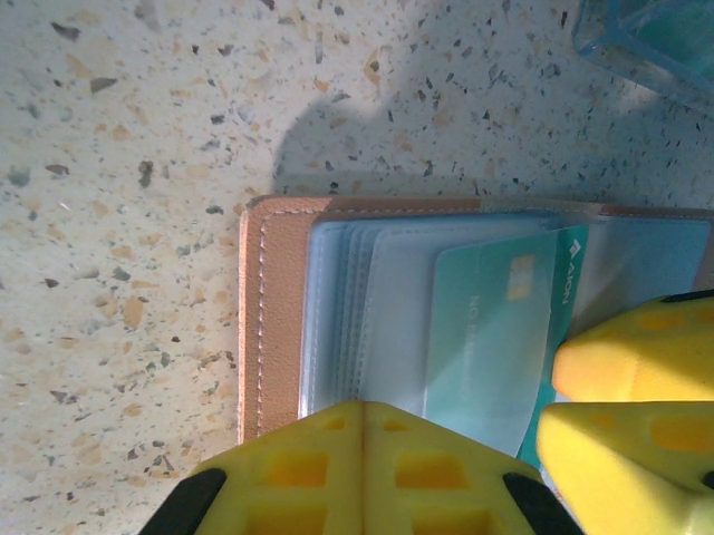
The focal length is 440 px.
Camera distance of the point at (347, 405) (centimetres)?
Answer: about 8.6 cm
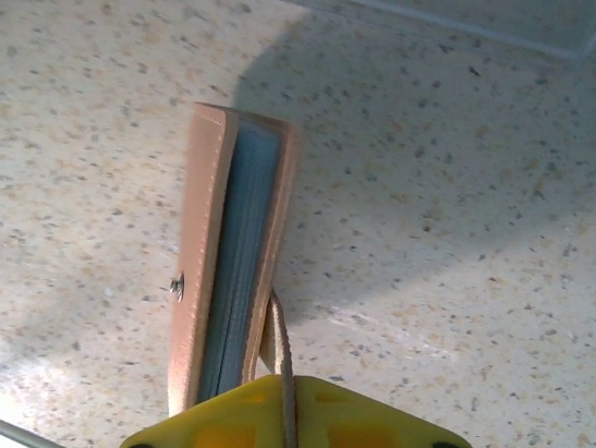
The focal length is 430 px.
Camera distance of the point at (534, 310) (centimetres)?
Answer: about 15.5 cm
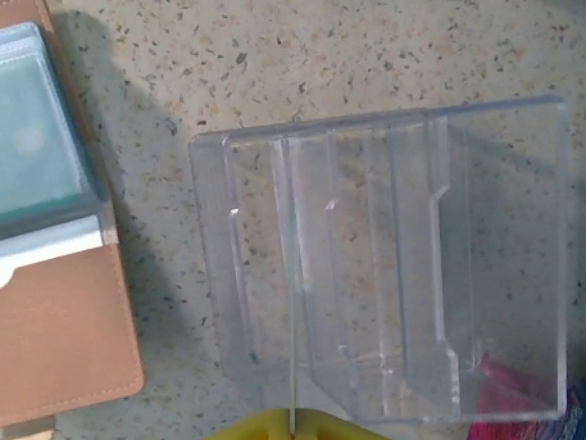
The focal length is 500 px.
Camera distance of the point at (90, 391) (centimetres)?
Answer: about 18.3 cm
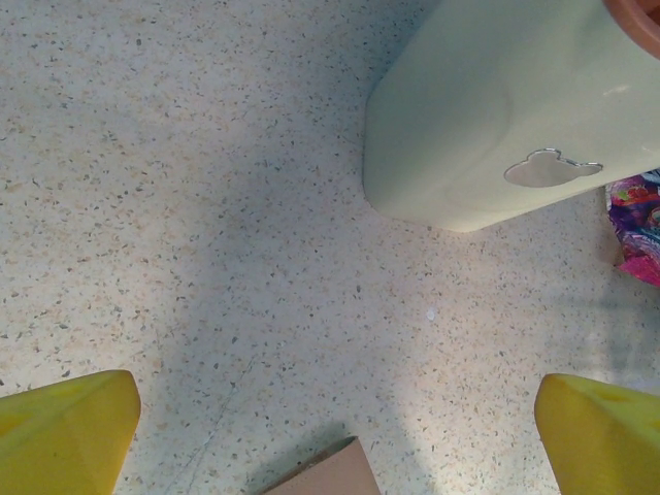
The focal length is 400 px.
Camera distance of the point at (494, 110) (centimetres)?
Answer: about 19.3 cm
